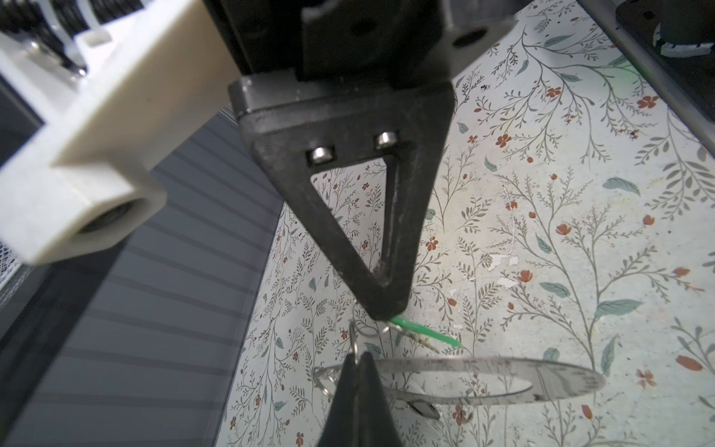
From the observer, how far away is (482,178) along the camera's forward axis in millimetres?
338

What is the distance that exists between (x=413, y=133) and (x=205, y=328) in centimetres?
62.9

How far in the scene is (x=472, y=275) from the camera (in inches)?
11.51

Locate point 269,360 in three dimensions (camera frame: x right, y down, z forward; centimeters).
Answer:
(-16.7, 24.0, 47.3)

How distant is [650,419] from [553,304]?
84 mm

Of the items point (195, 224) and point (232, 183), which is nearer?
point (195, 224)

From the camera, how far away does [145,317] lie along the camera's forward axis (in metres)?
0.474

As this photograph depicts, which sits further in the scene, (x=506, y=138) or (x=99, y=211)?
(x=506, y=138)

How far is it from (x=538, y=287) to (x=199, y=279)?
2.033 feet

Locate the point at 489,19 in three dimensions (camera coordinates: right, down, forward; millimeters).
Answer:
(27, -39, 52)

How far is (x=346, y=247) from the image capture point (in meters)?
0.090

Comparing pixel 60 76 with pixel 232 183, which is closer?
pixel 60 76

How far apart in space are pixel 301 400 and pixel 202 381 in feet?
0.909

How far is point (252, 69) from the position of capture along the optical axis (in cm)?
6.9

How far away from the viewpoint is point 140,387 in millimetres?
444

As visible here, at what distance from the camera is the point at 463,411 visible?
241 mm

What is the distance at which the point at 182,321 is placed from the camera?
1.694ft

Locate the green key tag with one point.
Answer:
(425,333)
